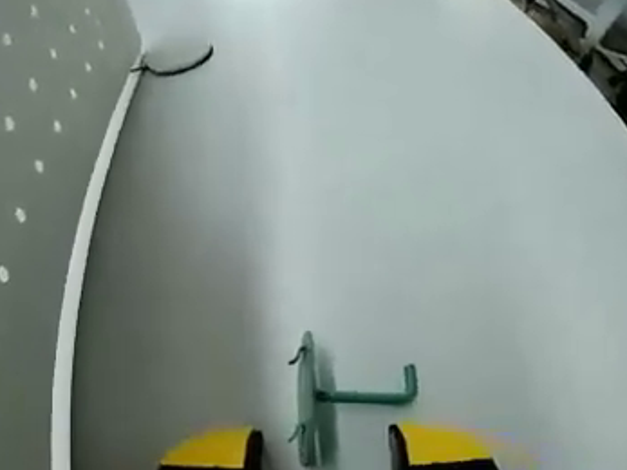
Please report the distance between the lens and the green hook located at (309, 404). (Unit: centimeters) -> 11.7 cm
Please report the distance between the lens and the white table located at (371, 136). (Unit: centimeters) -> 19.6 cm
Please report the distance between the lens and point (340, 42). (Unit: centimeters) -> 25.2 cm
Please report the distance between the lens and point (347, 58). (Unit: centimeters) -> 23.9 cm
